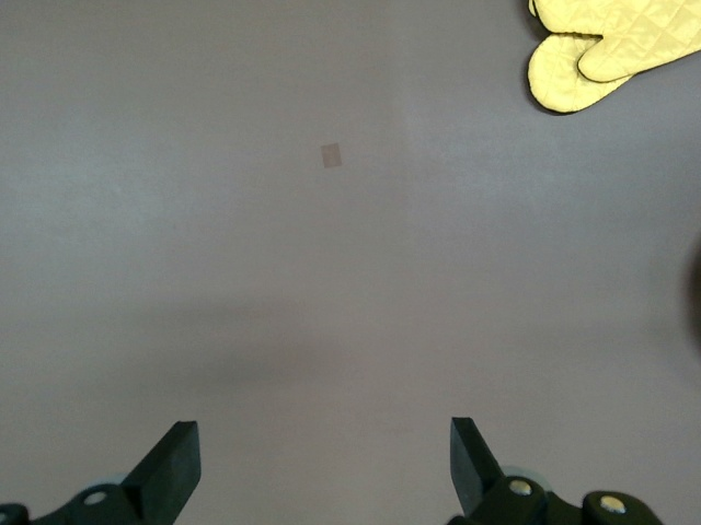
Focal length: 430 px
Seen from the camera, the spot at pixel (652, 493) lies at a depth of 0.60 m.
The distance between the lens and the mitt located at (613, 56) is 0.51 m.
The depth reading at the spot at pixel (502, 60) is 0.54 m.
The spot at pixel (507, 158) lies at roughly 0.55 m from the camera.
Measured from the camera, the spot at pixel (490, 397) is 0.59 m away.
